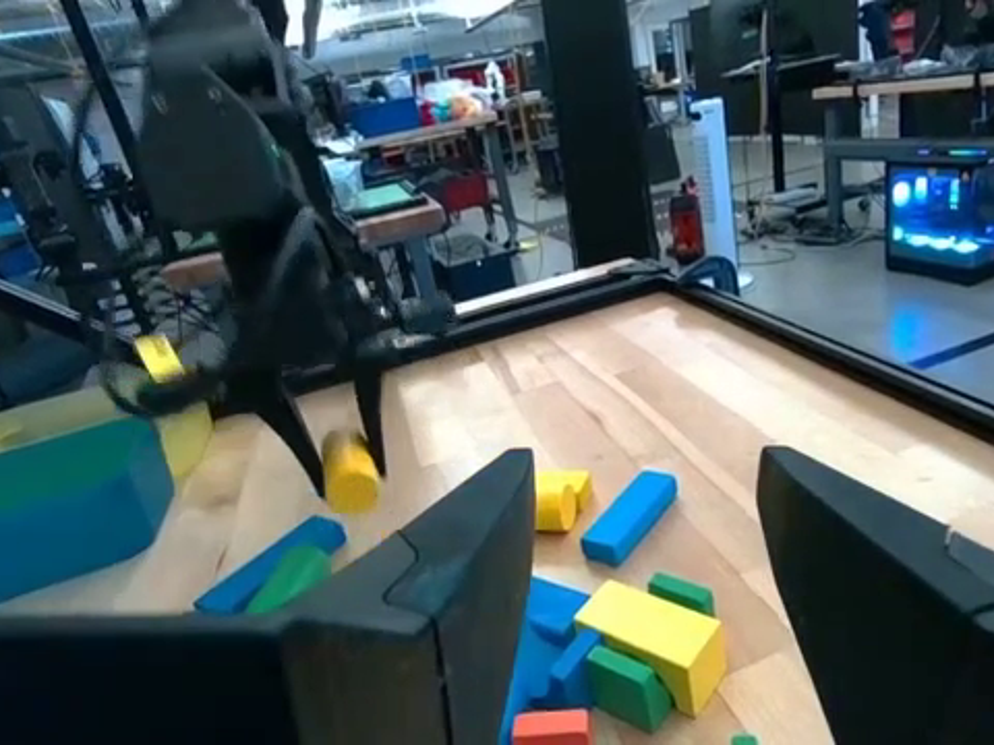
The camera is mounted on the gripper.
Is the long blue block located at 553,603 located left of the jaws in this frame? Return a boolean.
True

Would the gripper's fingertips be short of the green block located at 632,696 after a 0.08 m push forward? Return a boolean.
True

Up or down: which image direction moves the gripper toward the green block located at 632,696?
Down

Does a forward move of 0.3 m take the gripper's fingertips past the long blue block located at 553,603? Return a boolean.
True

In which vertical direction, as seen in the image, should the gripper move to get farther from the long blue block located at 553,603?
Up

